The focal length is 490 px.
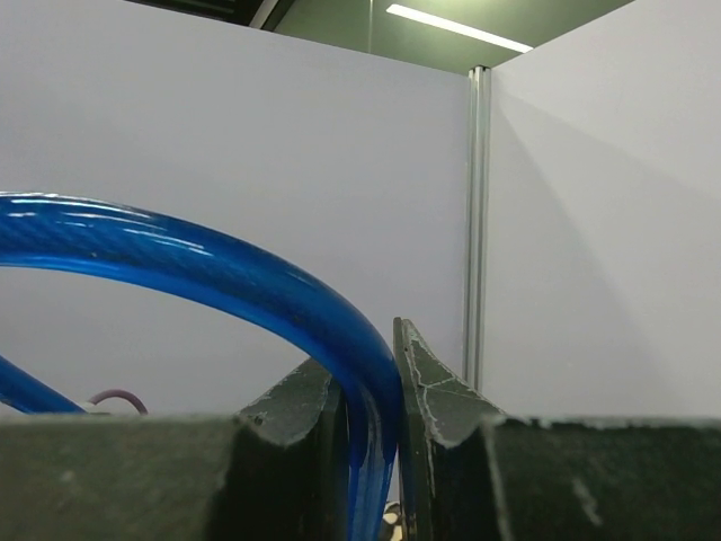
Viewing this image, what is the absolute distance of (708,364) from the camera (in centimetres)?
57.4

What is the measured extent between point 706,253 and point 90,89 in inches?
33.18

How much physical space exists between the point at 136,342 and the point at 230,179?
282mm

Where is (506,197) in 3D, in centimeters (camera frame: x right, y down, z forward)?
(27.0, -13.4, 88.9)

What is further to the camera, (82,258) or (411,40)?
(411,40)

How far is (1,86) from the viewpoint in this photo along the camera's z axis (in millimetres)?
654

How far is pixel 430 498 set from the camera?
0.185 feet

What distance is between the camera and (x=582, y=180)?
735 millimetres

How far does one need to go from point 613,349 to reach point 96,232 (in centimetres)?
75.0

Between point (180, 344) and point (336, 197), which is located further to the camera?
point (336, 197)

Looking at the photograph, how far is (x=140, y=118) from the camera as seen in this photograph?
720 mm

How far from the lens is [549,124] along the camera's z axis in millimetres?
794

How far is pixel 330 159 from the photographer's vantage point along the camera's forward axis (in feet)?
2.752

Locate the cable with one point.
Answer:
(187,265)

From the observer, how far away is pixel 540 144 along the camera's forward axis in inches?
31.96

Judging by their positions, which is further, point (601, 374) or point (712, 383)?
point (601, 374)

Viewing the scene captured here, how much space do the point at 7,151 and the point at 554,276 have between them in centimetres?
81.6

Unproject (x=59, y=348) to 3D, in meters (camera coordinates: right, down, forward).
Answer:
(-0.419, 0.109, 0.689)
